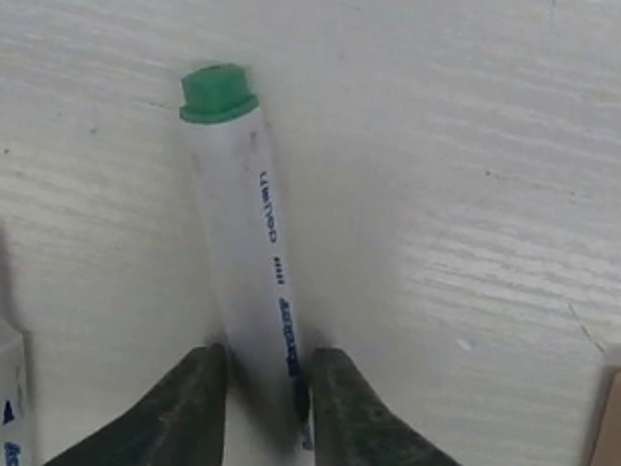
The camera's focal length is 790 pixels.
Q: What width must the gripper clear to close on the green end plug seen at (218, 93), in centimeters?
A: 1.1
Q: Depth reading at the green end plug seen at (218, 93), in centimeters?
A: 12.3
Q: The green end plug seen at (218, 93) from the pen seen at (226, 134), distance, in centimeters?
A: 0.6
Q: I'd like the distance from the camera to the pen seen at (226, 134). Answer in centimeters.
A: 12.5
